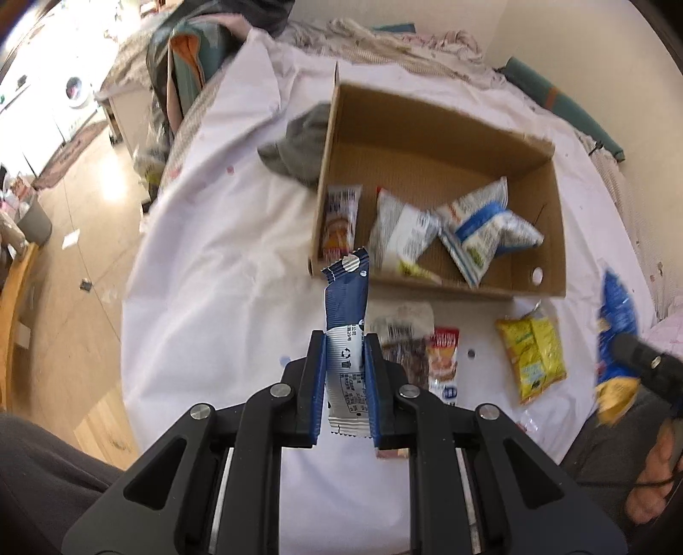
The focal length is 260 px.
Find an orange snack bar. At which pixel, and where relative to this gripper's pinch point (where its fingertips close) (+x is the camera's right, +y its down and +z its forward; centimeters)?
(340, 222), offset (-0.3, -8.8, 14.1)

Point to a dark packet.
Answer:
[406, 342]

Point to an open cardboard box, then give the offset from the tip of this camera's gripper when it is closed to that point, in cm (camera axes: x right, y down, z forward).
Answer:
[427, 124], offset (9.5, -20.2, 12.0)

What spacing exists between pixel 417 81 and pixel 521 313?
730mm

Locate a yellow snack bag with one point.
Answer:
(534, 354)

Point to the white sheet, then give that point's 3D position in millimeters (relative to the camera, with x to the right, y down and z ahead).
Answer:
[222,256], at (-134, -19, 272)

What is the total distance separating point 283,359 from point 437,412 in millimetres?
186

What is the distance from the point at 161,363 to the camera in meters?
0.197

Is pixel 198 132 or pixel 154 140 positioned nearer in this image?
pixel 198 132

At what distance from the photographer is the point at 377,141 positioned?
29.9 centimetres

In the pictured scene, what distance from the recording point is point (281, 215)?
0.305 metres

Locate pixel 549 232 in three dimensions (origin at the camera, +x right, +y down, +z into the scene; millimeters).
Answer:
(255, -52, 249)

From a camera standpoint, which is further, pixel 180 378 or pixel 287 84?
pixel 287 84

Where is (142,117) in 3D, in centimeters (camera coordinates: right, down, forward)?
(-55.3, -43.3, 46.9)

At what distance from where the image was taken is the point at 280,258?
0.279m

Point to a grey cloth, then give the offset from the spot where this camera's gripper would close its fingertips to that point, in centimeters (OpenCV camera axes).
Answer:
(299, 145), offset (-6.0, -21.1, 19.8)

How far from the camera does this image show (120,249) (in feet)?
2.482

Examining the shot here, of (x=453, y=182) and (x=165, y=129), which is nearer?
(x=453, y=182)

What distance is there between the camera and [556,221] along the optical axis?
235 mm

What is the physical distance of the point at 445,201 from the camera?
31.4cm

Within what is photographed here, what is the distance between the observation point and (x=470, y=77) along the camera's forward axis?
26.88 inches

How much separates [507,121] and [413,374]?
0.758 meters

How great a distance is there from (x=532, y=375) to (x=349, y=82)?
36.2cm
